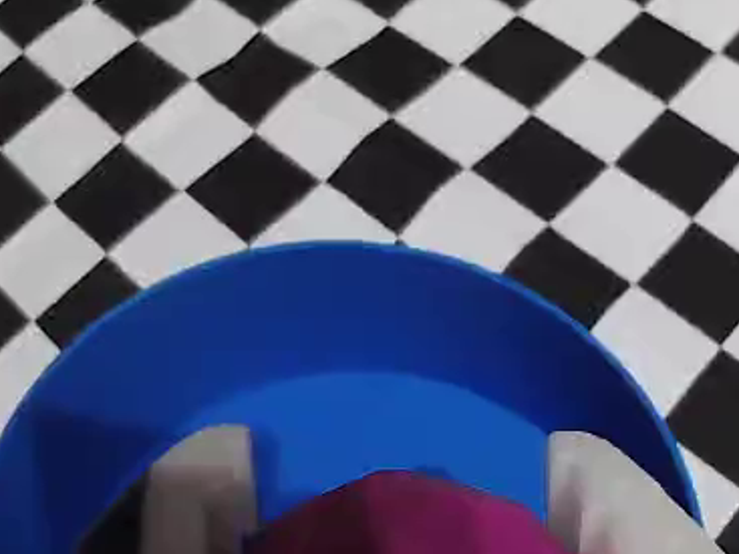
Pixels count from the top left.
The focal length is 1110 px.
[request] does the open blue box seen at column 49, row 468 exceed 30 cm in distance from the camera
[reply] no
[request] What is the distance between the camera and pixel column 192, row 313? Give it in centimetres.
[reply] Roughly 17 cm.
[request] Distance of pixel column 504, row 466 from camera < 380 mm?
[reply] yes
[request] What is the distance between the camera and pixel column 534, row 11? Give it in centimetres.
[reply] The depth is 24 cm.
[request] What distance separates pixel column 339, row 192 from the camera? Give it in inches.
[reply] 9 in.
